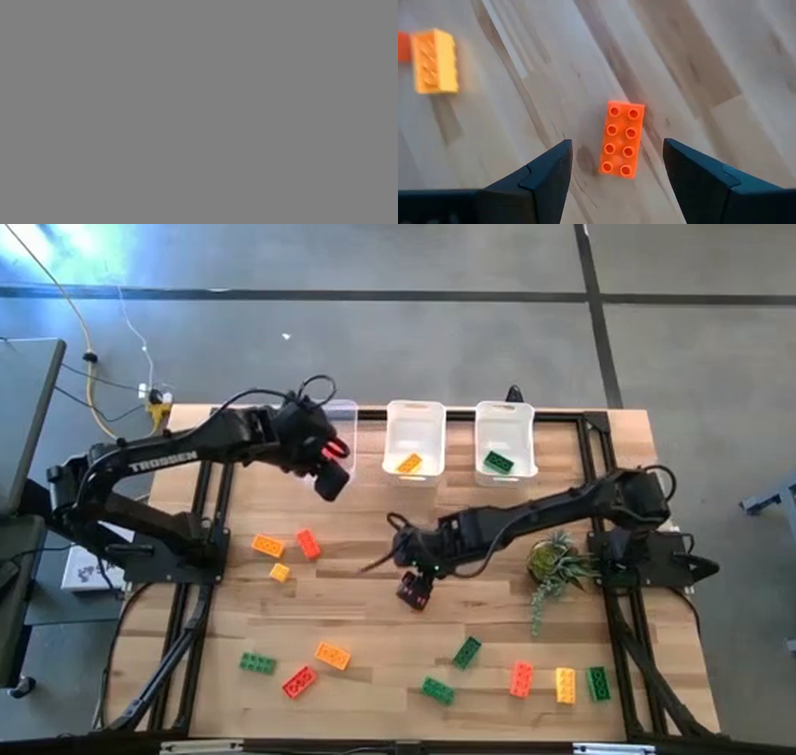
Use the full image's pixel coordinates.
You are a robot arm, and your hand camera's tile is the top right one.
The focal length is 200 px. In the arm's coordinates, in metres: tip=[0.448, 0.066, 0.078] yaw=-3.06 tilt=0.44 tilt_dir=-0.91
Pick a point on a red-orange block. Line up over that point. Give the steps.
Red-orange block: at (622, 140)
Going straight down, the gripper lands at: (632, 135)
Error right in the image: about -0.009 m
Error up in the image: about -0.005 m
Image right, in the arm's axes = (cos(yaw), sin(yaw)) = (cos(-3.06), sin(-3.06)) = (-0.997, -0.082)
Image up, in the arm's axes = (-sin(yaw), cos(yaw)) = (0.082, -0.997)
Move = error right * image right + error up * image up = -0.009 * (-0.997, -0.082) + (-0.005) * (0.082, -0.997) = (0.009, 0.006) m
Target = tip + move = (0.448, 0.066) + (0.009, 0.006) = (0.457, 0.072) m
Length of the move = sqrt(0.009^2 + 0.006^2) = 0.011 m
Lined up before the move (within 0.02 m)? 0.011 < 0.02, so yes
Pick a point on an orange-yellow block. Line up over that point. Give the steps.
Orange-yellow block: at (435, 61)
Going straight down, the gripper lands at: (632, 135)
Error right in the image: about -0.209 m
Error up in the image: about 0.072 m
Image right, in the arm's axes = (cos(yaw), sin(yaw)) = (cos(-3.06), sin(-3.06)) = (-0.997, -0.082)
Image up, in the arm's axes = (-sin(yaw), cos(yaw)) = (0.082, -0.997)
Move = error right * image right + error up * image up = -0.209 * (-0.997, -0.082) + 0.072 * (0.082, -0.997) = (0.214, -0.055) m
Target = tip + move = (0.448, 0.066) + (0.214, -0.055) = (0.662, 0.011) m
Length of the move = sqrt(0.214^2 + (-0.055)^2) = 0.221 m
Lined up before the move (within 0.02 m)? 0.221 >= 0.02, so no
